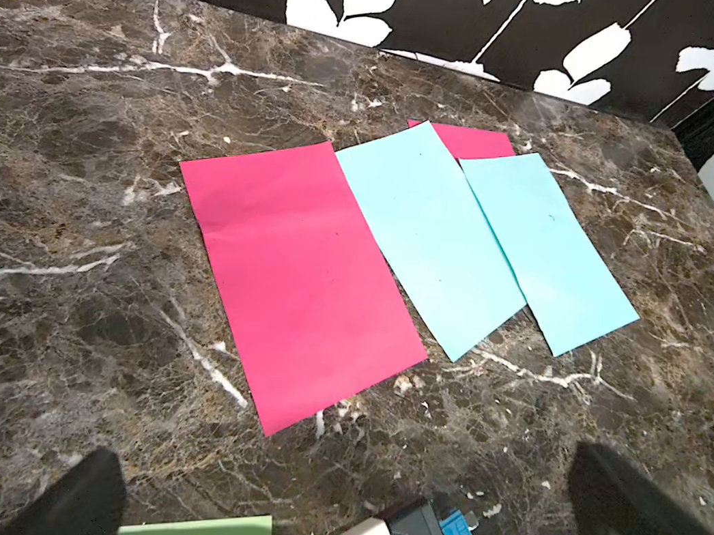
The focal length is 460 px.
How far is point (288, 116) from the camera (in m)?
0.457
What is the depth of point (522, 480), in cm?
35.8
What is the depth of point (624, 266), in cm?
54.8
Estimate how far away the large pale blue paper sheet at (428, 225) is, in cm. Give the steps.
Actual size: about 21.1 cm
Edge pixels: (384, 138), (485, 336)
Size in pixels = sqrt((485 - 384)^2 + (336 - 138)^2) = 222 px
Distance from the camera = focal length * actual size / size in pixels = 460 * 21.1 / 222 = 43.7 cm
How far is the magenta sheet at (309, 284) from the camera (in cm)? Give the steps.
Actual size: about 20.8 cm
Edge pixels: (267, 152), (346, 398)
Size in pixels = sqrt((346 - 267)^2 + (398 - 152)^2) = 258 px
Distance from the camera = focal length * actual size / size in pixels = 460 * 20.8 / 258 = 37.1 cm
